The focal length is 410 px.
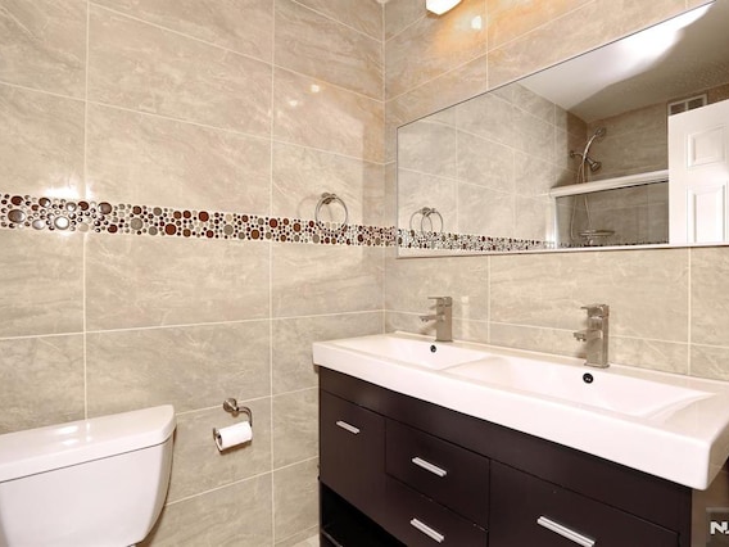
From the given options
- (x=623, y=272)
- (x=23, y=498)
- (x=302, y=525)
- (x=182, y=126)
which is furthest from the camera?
(x=302, y=525)

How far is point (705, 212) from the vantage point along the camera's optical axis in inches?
41.5

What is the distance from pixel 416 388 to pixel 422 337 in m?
0.65

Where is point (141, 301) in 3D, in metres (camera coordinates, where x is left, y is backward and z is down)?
(0.74, -1.38, 0.09)

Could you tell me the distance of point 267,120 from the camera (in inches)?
64.6

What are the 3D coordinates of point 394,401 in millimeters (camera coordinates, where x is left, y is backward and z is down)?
(-97, -1291, 405)

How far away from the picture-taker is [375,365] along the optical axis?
4.37ft

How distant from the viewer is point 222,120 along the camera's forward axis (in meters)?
1.53

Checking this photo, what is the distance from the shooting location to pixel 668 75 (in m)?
1.14

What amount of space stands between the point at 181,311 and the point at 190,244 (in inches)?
9.3

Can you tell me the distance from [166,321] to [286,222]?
1.92 feet

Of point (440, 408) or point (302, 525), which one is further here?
point (302, 525)

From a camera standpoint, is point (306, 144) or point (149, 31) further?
point (306, 144)

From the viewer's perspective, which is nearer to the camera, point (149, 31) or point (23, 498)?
point (23, 498)

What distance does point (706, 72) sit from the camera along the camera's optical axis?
1.06 meters

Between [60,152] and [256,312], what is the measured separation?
79 centimetres

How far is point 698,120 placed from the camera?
1.07 m

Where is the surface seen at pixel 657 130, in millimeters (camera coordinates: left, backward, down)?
(-842, -1144, -410)

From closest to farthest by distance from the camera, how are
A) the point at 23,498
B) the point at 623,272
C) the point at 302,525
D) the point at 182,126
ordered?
the point at 23,498 < the point at 623,272 < the point at 182,126 < the point at 302,525

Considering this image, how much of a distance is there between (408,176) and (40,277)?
1437mm

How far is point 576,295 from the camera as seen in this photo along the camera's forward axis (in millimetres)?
1307

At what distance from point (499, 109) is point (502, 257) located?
22.5 inches

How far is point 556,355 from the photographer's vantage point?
1359 millimetres
